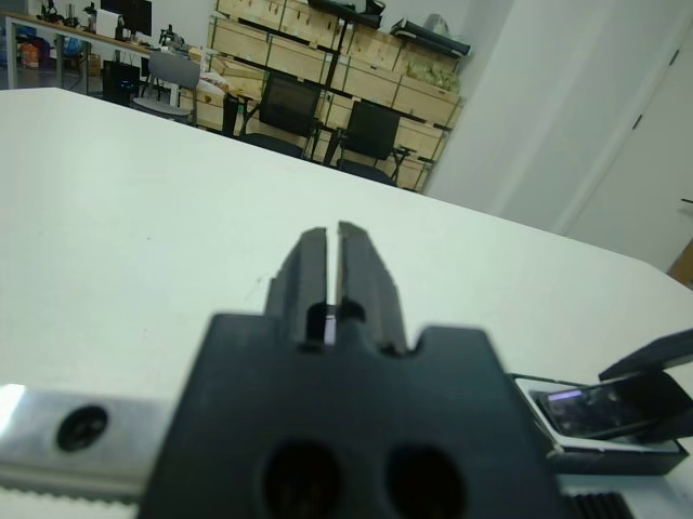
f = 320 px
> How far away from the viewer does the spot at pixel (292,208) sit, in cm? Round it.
40 centimetres.
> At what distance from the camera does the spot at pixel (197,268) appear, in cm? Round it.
23 centimetres.
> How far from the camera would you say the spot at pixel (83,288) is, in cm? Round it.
19 centimetres.
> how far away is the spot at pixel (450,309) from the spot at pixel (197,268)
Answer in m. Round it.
0.22 metres.
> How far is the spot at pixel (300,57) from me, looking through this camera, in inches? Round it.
102 inches.
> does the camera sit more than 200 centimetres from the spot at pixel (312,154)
Yes.
